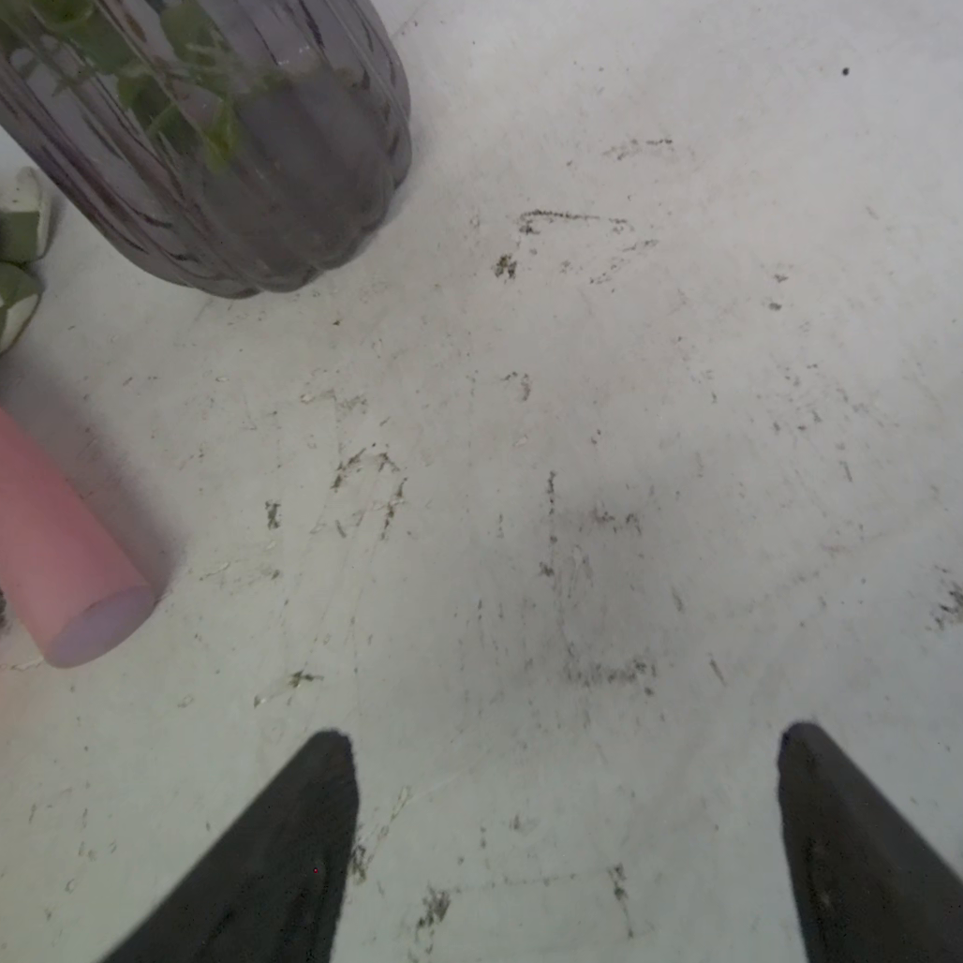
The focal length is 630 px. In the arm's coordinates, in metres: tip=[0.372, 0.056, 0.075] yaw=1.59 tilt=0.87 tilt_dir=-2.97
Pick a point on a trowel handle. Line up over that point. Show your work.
Trowel handle: at (66, 573)
Where the gripper would land: (597, 727)
Error right in the image ≈ -0.127 m
Error up in the image ≈ 0.033 m
Image right, in the arm's axes = (cos(yaw), sin(yaw)) = (cos(1.59), sin(1.59)) = (-0.019, 1.000)
Image up, in the arm's axes = (-sin(yaw), cos(yaw)) = (-1.000, -0.019)
Move = error right * image right + error up * image up = -0.127 * (-0.019, 1.000) + 0.033 * (-1.000, -0.019) = (-0.031, -0.128) m
Goal = tip + move = (0.372, 0.056) + (-0.031, -0.128) = (0.341, -0.072) m
Distance to move = sqrt((-0.031)^2 + (-0.128)^2) = 0.132 m
Lined up before moving (within 0.02 m)? 0.132 >= 0.02, so no
